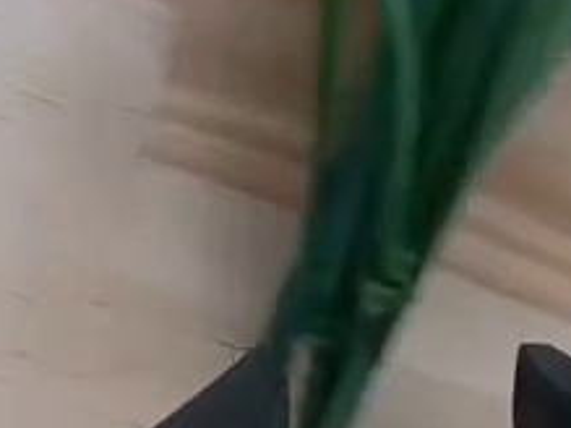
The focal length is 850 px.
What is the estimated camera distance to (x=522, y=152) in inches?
4.47

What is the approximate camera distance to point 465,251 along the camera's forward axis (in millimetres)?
117

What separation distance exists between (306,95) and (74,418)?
5.8cm

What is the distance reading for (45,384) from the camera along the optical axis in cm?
12.5

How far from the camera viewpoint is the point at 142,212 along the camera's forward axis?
0.12 m

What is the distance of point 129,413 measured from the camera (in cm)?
12.4

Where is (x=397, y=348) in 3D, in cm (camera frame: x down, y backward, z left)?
(1.9, -12.0, -1.6)

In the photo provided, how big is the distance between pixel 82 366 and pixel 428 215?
0.178ft

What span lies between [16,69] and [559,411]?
82mm

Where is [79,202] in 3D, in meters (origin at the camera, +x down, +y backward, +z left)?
(-0.002, -0.119, 0.028)

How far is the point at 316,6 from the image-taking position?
0.368 feet

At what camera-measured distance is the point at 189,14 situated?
11.4 cm

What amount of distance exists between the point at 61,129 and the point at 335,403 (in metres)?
0.05

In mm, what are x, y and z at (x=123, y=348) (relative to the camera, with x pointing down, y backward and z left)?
(19, -123, 23)

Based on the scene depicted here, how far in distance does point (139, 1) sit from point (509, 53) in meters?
0.05

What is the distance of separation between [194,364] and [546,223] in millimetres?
54

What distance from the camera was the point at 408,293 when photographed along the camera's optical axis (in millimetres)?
118

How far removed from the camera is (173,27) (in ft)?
0.38
